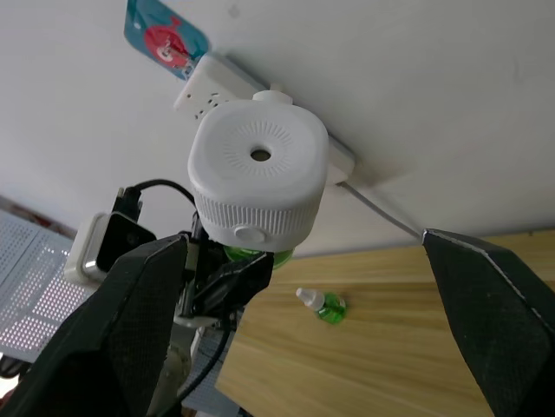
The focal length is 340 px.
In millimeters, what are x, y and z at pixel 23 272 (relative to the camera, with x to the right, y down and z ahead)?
(-874, 228, 1149)

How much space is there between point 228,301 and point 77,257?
0.297 feet

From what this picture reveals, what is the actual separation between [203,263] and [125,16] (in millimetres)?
267

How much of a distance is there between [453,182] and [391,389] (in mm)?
247

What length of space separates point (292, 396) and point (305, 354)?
0.064 m

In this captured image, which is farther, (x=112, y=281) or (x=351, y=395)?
(x=351, y=395)

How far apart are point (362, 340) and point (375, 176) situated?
225 millimetres

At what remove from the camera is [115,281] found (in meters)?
0.069

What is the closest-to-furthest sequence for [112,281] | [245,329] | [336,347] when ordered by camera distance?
1. [112,281]
2. [336,347]
3. [245,329]

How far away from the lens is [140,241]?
21.0cm

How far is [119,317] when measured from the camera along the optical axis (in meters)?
0.061

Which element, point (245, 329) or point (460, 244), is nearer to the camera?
point (460, 244)

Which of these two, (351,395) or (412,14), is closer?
(412,14)

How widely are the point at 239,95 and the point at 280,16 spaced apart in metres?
0.077

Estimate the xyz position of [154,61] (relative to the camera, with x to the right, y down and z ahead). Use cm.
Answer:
(-13.4, -15.7, 36.5)

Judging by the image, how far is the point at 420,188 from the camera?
388mm

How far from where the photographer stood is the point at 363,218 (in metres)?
0.493

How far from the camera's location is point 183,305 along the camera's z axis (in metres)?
0.199

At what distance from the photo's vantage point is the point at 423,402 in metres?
0.352

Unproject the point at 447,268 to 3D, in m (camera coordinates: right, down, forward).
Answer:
(0.045, 0.017, 0.089)

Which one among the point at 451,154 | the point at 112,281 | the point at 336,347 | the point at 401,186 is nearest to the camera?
the point at 112,281

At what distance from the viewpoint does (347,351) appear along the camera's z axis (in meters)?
0.471

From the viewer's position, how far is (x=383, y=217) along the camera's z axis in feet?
1.536
